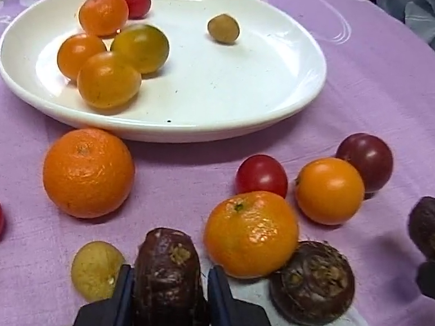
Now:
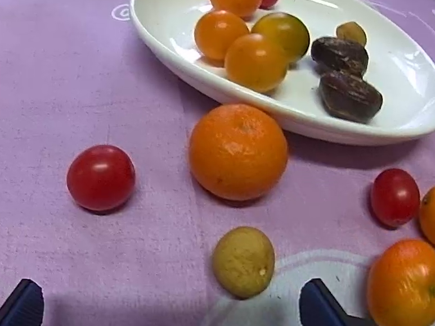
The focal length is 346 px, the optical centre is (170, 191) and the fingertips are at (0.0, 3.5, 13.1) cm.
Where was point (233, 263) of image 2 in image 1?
[83, 277]
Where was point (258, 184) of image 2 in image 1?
[105, 200]
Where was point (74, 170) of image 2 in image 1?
out of view
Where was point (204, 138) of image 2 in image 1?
[49, 168]
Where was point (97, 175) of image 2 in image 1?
out of view
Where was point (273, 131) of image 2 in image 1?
[112, 148]
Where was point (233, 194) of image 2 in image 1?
[88, 213]
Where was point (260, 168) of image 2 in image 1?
[100, 186]
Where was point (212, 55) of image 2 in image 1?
[74, 79]
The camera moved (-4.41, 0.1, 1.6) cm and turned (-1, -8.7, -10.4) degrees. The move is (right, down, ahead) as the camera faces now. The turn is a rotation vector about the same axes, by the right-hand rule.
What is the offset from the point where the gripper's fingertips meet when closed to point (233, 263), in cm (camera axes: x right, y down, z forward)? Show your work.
In image 1: (83, 277)
Lens distortion: small
Without the rotation = (83, 277) rotated by (1, 8.7, 10.4) degrees = (124, 256)
Parallax in x = 124 - 233 = -109 px
Pixels from centre = 124 - 170 = -46 px
Depth = (focal length × move right - pixels from centre × move ahead) / parallax = (346 × (-4.41) - (-46) × 1.6) / (-109) = (-1525.86 - (-73.6)) / (-109) = -1452.26 / (-109) = 13.3 cm
Right of the camera = (x - centre x) × depth / focal length = (233 - 170) × 13.3 / 346 = 2.4 cm
Down from the camera = (y - centre y) × depth / focal length = (263 - 191) × 13.3 / 346 = 2.8 cm
From the fingertips = (right, down, depth) - fingertips = (2.4, 2.8, 13.3) - (0.0, 3.5, 13.1) = (2.4, -0.7, 0.2) cm
Would closing now pinch that exact spot? maybe
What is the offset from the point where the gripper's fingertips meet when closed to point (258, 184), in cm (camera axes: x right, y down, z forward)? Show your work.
In image 1: (105, 200)
Lens distortion: small
Without the rotation = (105, 200) rotated by (1, 8.7, 10.4) degrees = (158, 187)
Parallax in x = 158 - 258 = -100 px
Pixels from centre = 158 - 170 = -12 px
Depth = (focal length × move right - pixels from centre × move ahead) / parallax = (346 × (-4.41) - (-12) × 1.6) / (-100) = (-1525.86 - (-19.2)) / (-100) = -1506.66 / (-100) = 15.1 cm
Right of the camera = (x - centre x) × depth / focal length = (258 - 170) × 15.1 / 346 = 3.8 cm
Down from the camera = (y - centre y) × depth / focal length = (184 - 191) × 15.1 / 346 = -0.3 cm
From the fingertips = (right, down, depth) - fingertips = (3.8, -0.3, 15.1) - (0.0, 3.5, 13.1) = (3.8, -3.8, 2.0) cm
Would closing now pinch that exact spot? no
